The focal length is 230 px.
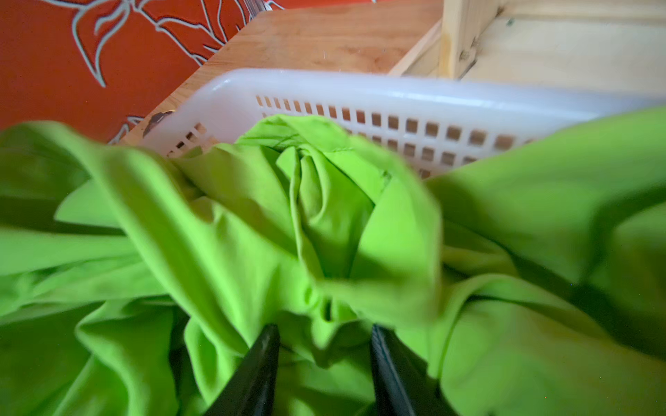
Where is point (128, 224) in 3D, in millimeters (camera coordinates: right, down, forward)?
(-77, 8, 91)

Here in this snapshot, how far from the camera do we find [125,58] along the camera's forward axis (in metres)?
0.475

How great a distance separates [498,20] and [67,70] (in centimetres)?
69.2

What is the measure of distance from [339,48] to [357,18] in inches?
3.34

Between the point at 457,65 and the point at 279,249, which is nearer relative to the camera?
the point at 279,249

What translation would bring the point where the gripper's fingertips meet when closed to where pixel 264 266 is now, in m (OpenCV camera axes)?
(-0.027, -0.025, 0.004)

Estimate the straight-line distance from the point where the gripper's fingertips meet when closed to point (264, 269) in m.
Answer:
0.036

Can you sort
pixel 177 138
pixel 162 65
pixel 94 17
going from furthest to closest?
pixel 162 65 → pixel 94 17 → pixel 177 138

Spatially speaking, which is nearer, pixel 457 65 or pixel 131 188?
pixel 131 188

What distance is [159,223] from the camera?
0.098m

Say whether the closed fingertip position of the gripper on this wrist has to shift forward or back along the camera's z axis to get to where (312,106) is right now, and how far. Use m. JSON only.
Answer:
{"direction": "forward", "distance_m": 0.068}

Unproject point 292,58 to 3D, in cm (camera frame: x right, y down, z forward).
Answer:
(-5.9, -23.9, 41.2)

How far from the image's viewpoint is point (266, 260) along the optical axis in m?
0.099

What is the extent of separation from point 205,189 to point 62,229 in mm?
63

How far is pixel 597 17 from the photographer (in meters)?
0.225

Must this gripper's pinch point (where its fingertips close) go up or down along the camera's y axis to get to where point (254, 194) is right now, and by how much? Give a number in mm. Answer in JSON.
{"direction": "up", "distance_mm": 55}

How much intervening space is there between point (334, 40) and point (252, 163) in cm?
36.2

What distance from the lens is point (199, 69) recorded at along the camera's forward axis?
53.5 cm

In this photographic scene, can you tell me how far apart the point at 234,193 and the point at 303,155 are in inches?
1.61

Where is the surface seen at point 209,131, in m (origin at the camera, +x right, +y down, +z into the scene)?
(-0.104, -0.060, 0.209)

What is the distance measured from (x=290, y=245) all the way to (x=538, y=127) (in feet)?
0.378

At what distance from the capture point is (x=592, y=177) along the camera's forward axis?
8.2cm

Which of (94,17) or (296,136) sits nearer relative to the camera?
(296,136)

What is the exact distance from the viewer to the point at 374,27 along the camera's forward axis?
375 millimetres

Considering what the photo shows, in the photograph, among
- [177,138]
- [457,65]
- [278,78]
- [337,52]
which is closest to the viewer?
[278,78]

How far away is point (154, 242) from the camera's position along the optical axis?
0.094m

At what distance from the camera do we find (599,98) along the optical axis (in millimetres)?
84
